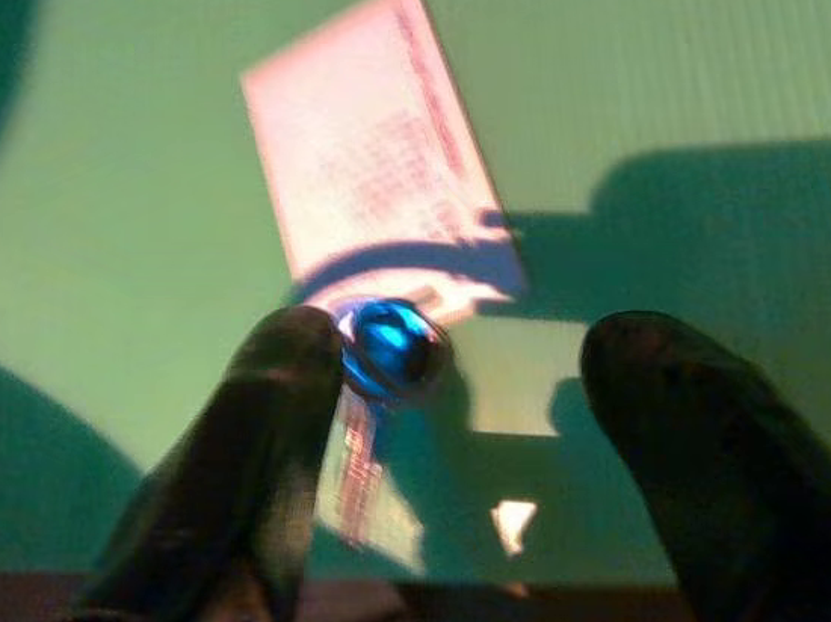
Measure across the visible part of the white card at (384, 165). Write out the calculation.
Real size ≈ 5.0 cm
Edges: (274, 207), (470, 133)
Size in the image = √((470 − 274)² + (207 − 133)²) = 210 px
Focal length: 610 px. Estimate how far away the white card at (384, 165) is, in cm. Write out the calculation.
Distance = focal length × real size ÷ size in the image = 610 × 5.0 ÷ 210 = 14.5 cm
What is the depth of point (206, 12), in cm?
16.5
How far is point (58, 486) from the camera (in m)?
0.164
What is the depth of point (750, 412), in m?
0.069
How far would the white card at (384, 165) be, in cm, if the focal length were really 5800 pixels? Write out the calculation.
Distance = focal length × real size ÷ size in the image = 5800 × 5.0 ÷ 210 = 138.1 cm
